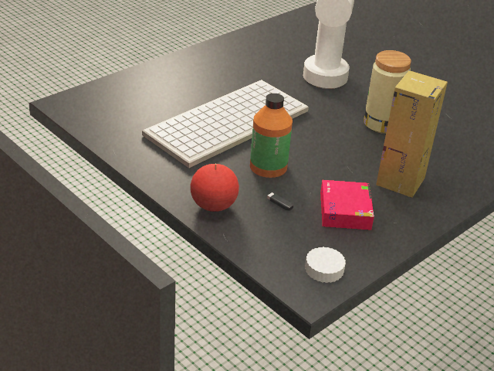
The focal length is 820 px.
What's the camera depth reading for the box located at (411, 132)? Reply in plain English.
Answer:
Depth: 4.3 feet.
What's the camera depth reading for the bottle located at (271, 138)? Reply in plain English.
Answer:
Depth: 4.4 feet.
What's the camera depth reading for the jar located at (384, 87)? Reply in plain English.
Answer:
Depth: 4.8 feet.
